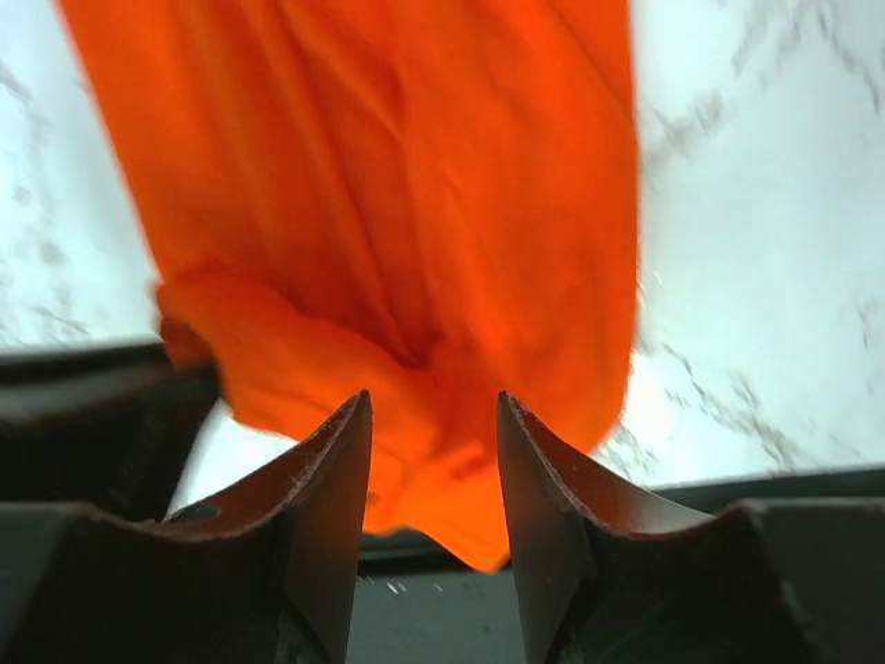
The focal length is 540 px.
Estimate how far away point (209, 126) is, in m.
0.231
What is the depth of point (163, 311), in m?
0.210
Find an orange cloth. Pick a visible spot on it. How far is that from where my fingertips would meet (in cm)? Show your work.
Where the fingertips would meet: pixel (432, 408), depth ≈ 14.9 cm
Orange cloth: pixel (382, 187), depth ≈ 22.9 cm
Ahead = object depth − fingertip depth = 22.9 − 14.9 = 8.0 cm
Right of the fingertips ≈ -2.2 cm
Down from the fingertips ≈ -8.2 cm
Distance = √(ahead² + right² + down²) = √(8.0² + (-2.2)² + (-8.2)²) = 11.7 cm
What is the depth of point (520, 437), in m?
0.111
